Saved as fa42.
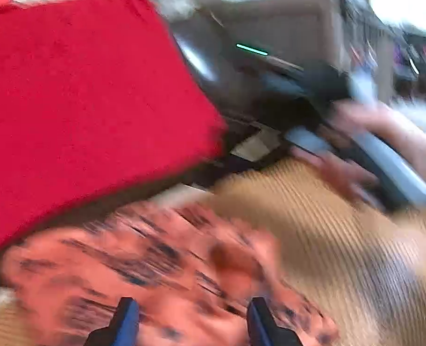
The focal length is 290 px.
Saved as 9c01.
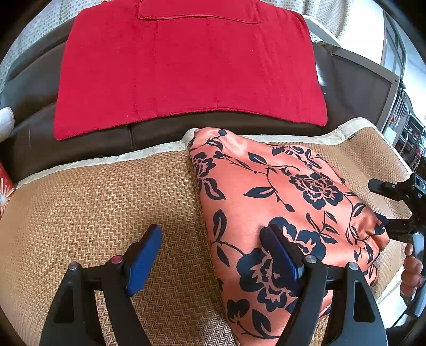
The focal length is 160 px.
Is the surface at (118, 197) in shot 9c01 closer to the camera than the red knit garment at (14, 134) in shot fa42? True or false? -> True
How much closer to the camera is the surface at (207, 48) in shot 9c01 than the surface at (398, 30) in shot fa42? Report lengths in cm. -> 78.8 cm
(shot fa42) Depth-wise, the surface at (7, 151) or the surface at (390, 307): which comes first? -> The surface at (390, 307)
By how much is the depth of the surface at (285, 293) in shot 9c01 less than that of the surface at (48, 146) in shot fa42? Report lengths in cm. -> 35.3 cm
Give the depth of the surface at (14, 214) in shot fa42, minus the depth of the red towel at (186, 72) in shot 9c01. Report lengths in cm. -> 6.1 cm
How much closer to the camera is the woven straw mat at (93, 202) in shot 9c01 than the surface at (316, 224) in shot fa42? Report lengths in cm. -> 16.1 cm
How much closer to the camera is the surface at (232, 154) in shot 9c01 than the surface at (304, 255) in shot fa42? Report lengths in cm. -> 9.9 cm
